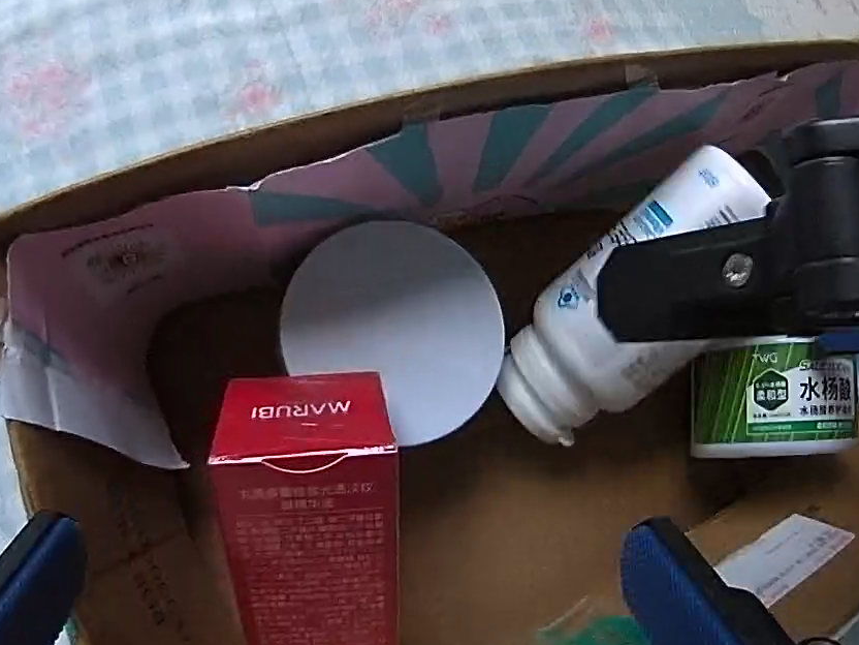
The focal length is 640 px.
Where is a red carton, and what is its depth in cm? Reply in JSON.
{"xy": [301, 463], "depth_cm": 13.2}
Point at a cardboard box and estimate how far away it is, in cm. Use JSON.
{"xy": [513, 528], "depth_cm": 21.6}
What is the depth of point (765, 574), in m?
0.16
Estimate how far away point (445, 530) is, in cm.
21.3
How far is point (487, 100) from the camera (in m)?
0.15
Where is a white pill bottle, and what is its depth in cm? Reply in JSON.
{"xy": [565, 370], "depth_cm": 19.0}
